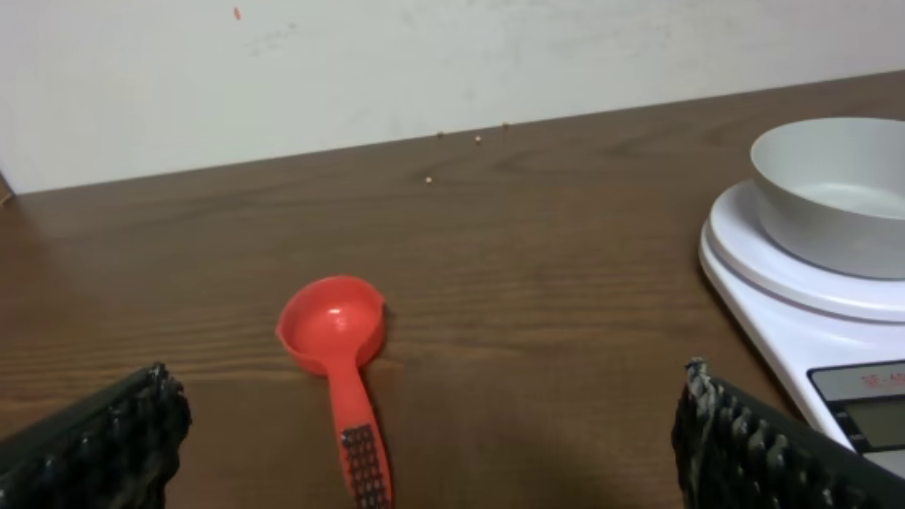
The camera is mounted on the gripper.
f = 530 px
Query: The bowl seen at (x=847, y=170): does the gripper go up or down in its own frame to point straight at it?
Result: Down.
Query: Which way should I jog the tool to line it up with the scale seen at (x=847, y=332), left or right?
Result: Right.
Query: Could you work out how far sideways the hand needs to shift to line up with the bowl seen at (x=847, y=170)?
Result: 0.262 metres right.
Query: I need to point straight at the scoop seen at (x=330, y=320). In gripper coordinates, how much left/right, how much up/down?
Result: 0.067 metres left, 0.136 metres down.
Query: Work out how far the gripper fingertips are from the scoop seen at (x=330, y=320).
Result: About 0.254 metres.
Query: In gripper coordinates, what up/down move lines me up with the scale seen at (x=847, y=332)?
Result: 0.095 metres down.
